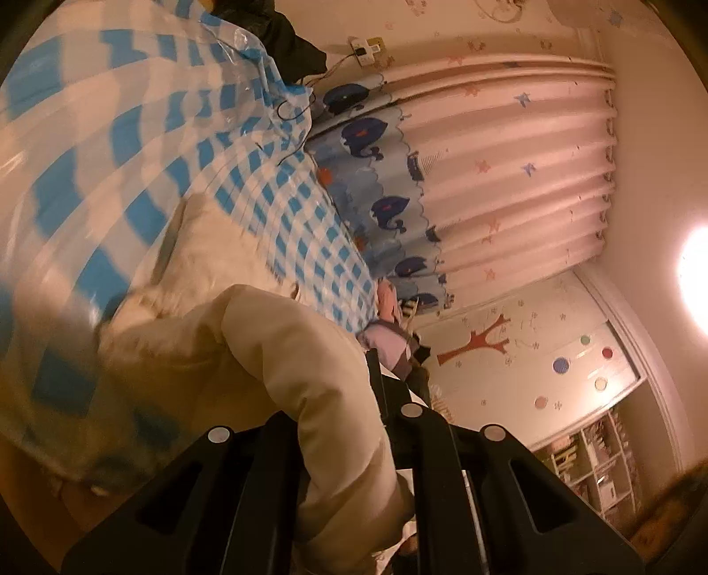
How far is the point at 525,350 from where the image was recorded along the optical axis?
1.804m

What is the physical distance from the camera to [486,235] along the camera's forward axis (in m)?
1.582

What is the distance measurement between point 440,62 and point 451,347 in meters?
1.996

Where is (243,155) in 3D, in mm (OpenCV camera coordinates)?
(-257, -318, 563)

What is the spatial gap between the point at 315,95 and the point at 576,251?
2.310 meters

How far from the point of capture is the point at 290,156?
866 millimetres

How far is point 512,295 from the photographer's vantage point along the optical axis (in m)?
2.134

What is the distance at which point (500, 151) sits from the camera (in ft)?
3.938

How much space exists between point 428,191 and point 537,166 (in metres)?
0.765

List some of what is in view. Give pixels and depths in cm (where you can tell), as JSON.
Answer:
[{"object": "cream puffy jacket", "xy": [212, 354]}, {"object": "pink curtain", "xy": [508, 176], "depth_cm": 130.7}]

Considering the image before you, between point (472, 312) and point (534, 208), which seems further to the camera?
point (472, 312)

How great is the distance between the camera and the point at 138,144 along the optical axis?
187mm

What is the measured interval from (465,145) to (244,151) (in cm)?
111.7

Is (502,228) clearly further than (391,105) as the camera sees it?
Yes

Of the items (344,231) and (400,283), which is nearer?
(344,231)

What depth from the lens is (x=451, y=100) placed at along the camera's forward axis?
1007 millimetres

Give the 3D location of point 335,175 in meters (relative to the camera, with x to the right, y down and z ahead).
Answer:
(-0.075, -0.543, 1.242)

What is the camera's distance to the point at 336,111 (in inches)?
41.10
